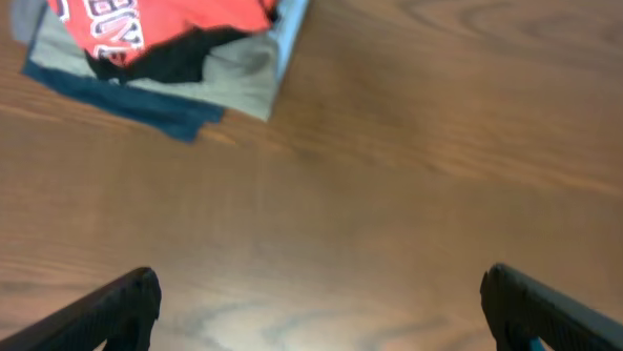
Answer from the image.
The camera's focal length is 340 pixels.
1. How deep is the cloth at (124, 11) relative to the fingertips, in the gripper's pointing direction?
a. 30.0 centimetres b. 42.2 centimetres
a
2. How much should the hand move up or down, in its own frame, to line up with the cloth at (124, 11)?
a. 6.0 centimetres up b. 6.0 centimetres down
a
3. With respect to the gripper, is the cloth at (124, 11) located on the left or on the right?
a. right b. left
b
